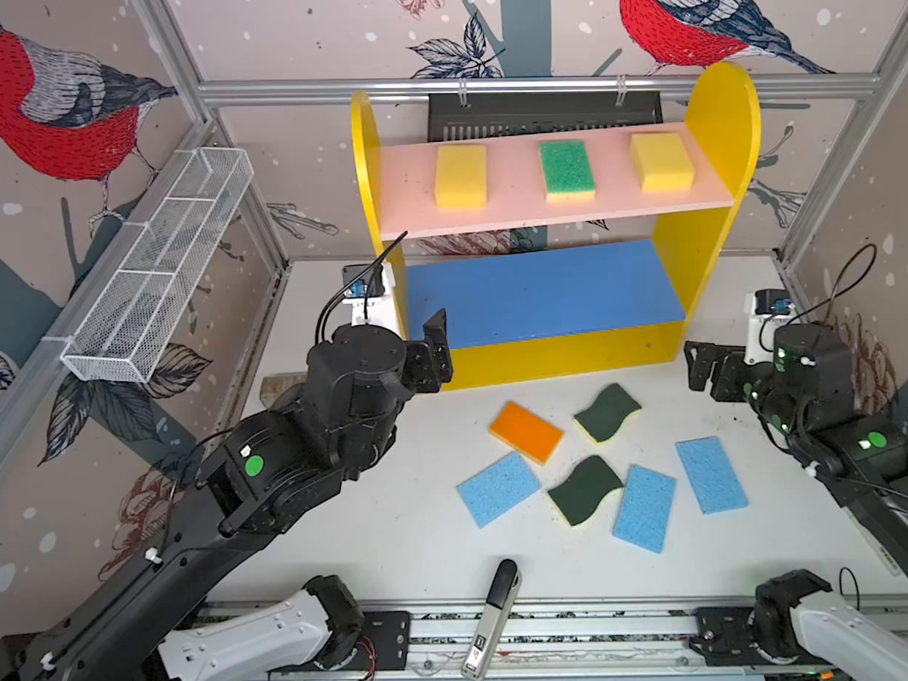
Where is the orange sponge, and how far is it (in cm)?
(525, 434), 94.8 cm
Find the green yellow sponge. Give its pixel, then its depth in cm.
(566, 166), 75.6 cm
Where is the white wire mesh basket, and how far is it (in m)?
(134, 307), 0.741 m
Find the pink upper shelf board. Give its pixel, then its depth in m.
(515, 200), 0.739 m
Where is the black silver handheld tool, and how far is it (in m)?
(507, 582), 0.747 m
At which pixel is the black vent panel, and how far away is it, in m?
(449, 116), 0.948 m
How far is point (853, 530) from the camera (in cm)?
84.7
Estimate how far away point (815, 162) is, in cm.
108.7
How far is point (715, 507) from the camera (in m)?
0.85
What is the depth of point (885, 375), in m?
0.95
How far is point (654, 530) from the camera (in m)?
0.83
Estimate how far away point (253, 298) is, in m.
1.19
